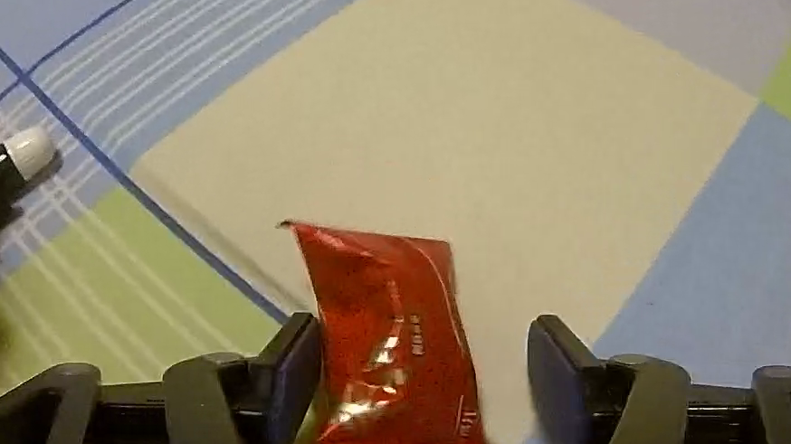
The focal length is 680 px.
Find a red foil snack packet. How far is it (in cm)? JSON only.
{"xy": [403, 417], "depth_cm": 12.5}
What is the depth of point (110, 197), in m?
0.197
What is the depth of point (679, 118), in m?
0.227
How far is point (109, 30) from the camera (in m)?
0.241
